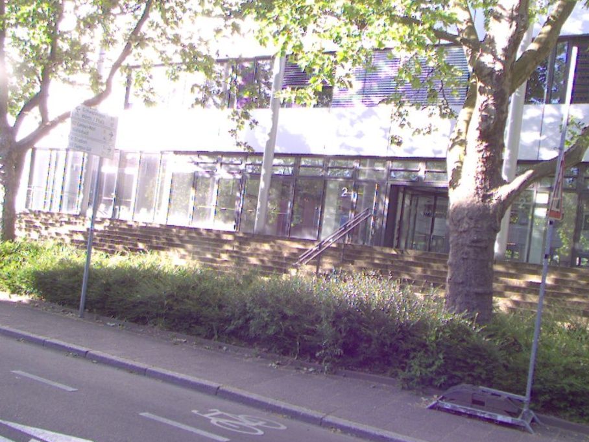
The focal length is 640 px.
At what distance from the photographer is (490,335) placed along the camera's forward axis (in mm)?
8251

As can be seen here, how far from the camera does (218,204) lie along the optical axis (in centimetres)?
3031

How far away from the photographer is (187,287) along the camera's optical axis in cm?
1091

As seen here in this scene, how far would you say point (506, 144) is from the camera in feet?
29.4

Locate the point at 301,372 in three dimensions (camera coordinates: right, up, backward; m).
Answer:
(0.10, -2.01, -8.71)

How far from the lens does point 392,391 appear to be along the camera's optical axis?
26.6ft

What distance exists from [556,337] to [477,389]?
1.43 metres

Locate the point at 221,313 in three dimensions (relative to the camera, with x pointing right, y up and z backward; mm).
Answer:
(-1167, -1420, -10158)

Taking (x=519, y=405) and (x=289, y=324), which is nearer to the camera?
(x=519, y=405)

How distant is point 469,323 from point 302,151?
16.6 metres

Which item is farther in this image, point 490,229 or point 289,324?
point 289,324

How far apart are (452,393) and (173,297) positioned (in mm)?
5280

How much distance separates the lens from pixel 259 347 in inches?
371

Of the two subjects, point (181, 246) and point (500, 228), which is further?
point (181, 246)

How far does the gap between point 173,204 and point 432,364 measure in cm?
2133

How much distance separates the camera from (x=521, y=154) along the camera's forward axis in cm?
2037

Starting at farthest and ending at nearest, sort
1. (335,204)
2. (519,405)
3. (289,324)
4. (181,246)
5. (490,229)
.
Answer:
(335,204)
(181,246)
(289,324)
(490,229)
(519,405)

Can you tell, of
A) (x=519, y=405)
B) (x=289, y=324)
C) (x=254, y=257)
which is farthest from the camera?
(x=254, y=257)

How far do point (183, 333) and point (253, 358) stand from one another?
5.22ft

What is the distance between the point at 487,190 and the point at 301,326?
3.18 meters

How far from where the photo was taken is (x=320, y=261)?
53.7 ft

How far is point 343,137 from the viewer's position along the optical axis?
23634 mm

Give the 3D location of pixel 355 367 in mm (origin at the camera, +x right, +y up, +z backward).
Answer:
(833, -1944, -8756)
